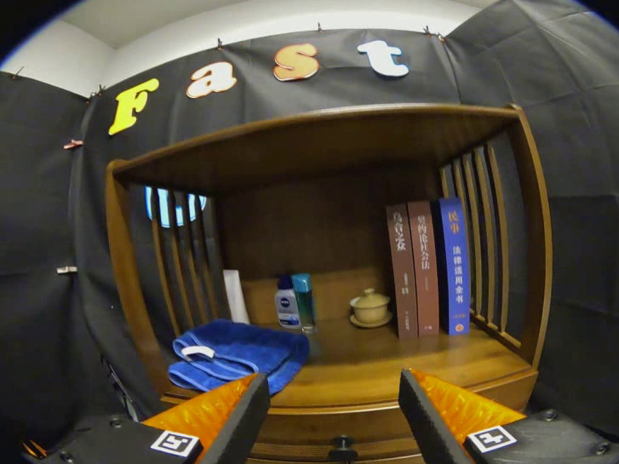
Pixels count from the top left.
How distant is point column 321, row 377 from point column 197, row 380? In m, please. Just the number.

0.178

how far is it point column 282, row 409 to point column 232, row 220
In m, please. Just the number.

0.497

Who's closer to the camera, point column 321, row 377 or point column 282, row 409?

point column 282, row 409

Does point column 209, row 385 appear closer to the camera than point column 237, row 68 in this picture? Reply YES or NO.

YES

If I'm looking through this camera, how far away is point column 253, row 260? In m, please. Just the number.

0.650

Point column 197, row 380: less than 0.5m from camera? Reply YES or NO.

YES

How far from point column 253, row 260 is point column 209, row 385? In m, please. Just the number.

0.381

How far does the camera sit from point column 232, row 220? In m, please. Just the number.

0.659

